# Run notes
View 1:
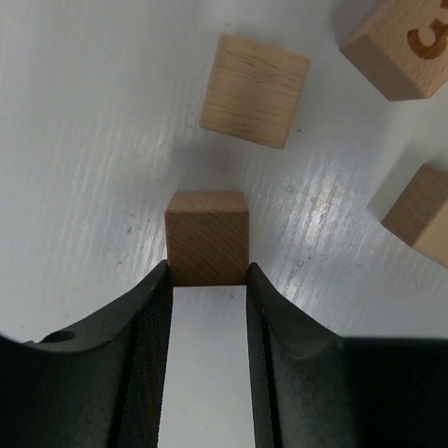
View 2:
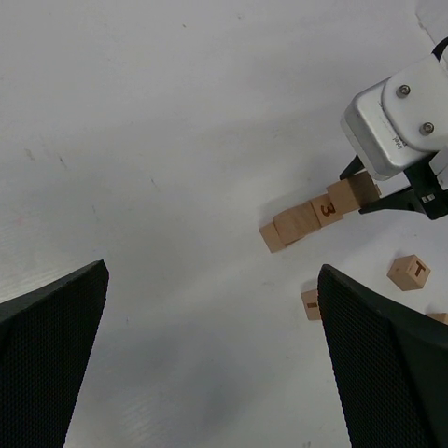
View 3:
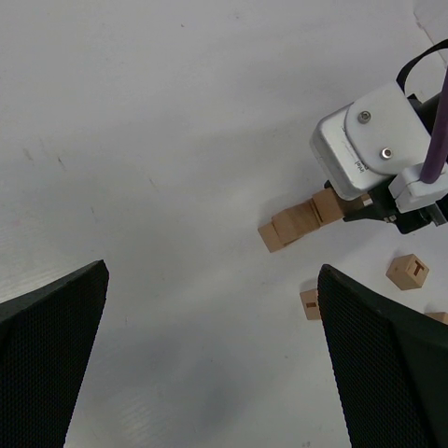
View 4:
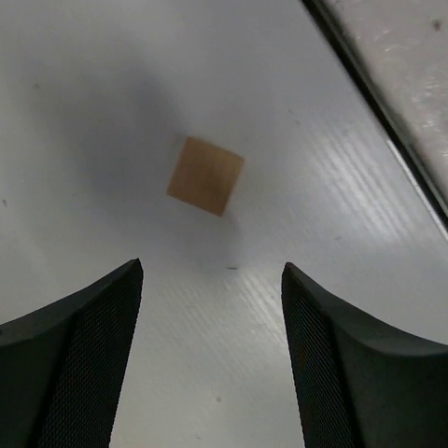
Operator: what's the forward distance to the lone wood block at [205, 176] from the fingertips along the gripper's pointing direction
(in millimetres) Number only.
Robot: 69
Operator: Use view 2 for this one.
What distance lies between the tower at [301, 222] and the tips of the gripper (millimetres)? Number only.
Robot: 214
